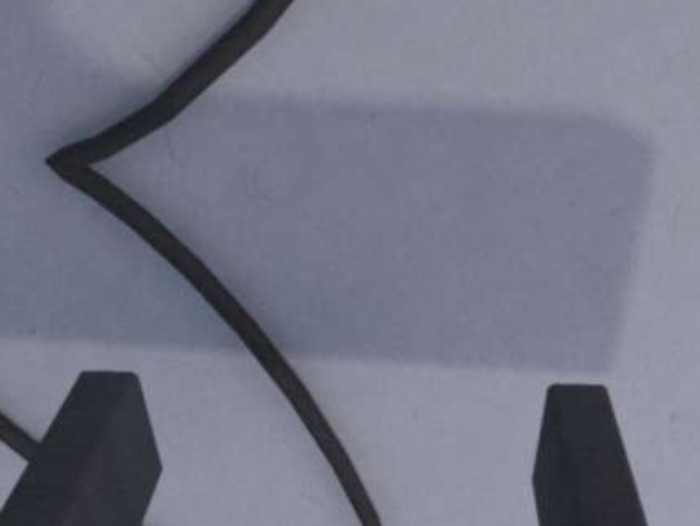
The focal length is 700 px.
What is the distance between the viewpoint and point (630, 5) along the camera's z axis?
97 millimetres

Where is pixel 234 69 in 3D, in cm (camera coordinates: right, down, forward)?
(-1.8, -3.0, 11.1)

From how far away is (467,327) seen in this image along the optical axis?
0.433 ft

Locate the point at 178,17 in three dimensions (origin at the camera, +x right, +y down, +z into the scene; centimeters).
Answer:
(-2.6, -3.7, 10.7)

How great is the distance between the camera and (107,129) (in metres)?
0.12

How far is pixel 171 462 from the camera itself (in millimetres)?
163

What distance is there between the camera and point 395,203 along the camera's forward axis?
120mm

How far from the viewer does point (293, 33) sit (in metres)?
0.11

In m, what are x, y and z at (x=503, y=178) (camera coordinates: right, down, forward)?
(0.025, -0.014, 0.114)

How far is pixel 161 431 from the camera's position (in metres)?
0.16

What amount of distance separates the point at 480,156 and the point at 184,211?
53 millimetres

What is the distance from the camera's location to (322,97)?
0.11m

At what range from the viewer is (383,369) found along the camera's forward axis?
14.0 centimetres
